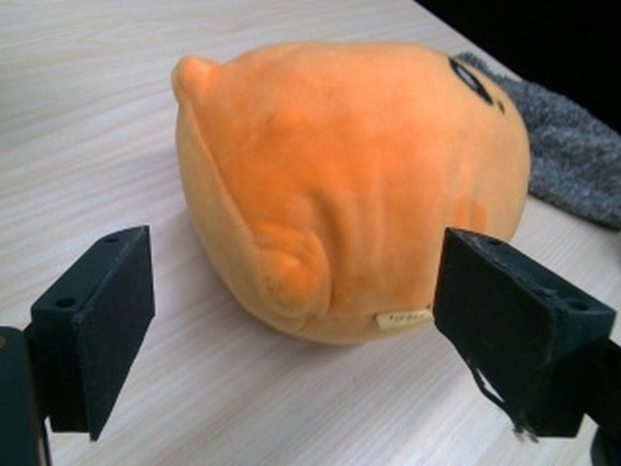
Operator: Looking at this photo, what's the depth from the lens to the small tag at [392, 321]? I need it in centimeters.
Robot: 14.2 centimeters
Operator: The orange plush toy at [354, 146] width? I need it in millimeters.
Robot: 130 millimeters
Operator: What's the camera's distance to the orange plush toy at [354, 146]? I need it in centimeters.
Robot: 13.4 centimeters
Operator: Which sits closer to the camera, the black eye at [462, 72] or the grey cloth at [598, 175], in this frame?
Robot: The black eye
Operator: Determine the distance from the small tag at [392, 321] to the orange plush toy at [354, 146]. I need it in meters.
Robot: 0.060 meters
